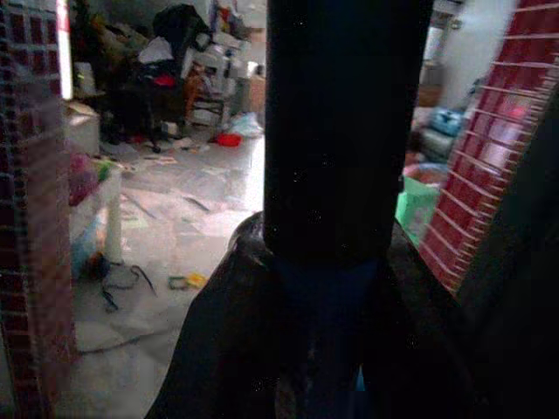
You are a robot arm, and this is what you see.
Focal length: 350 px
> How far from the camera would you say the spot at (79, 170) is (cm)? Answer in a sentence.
Along the camera's viewing axis, the spot at (79, 170) is 92.2 cm out.
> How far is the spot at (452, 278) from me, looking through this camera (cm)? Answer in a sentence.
The distance between the lens and the spot at (452, 278) is 75.2 cm.
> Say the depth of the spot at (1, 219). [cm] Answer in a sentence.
The distance between the lens and the spot at (1, 219) is 59.2 cm.
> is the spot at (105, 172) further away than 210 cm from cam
No
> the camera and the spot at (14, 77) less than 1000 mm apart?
Yes
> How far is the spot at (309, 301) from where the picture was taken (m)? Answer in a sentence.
Looking through the camera, the spot at (309, 301) is about 0.066 m away.
